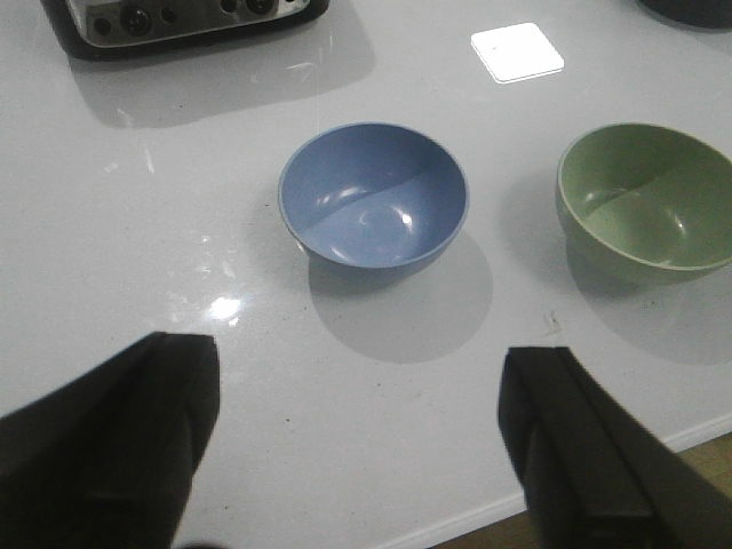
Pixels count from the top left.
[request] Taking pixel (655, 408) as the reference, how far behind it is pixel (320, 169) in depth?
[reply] Approximately 2.8 inches.
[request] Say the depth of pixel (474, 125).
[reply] Approximately 20.2 inches.
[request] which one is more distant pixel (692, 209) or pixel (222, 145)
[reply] Pixel (222, 145).
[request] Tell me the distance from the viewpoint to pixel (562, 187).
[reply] Approximately 15.6 inches.
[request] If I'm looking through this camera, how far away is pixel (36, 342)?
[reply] Approximately 15.3 inches.
